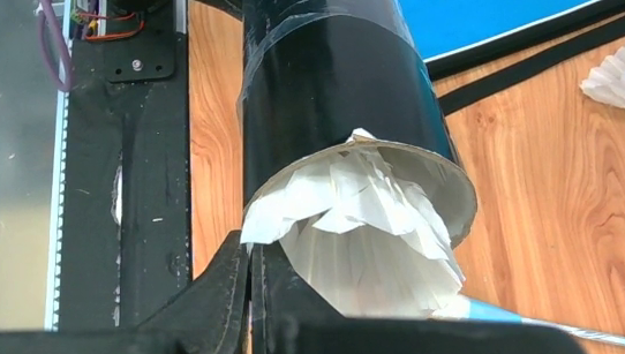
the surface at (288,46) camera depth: 15 centimeters
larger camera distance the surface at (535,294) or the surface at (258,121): The surface at (535,294)
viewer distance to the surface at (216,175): 45 centimeters
